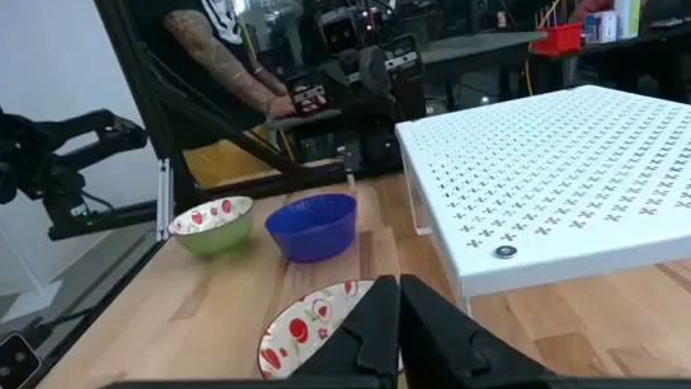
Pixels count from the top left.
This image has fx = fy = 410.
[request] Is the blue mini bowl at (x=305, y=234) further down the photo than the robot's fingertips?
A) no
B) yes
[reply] A
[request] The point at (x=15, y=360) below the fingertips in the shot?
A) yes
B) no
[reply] A
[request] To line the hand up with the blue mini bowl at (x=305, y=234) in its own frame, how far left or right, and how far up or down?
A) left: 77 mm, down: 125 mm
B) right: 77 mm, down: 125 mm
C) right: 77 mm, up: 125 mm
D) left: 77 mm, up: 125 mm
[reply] A
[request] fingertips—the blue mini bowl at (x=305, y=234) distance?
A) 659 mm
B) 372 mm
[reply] B
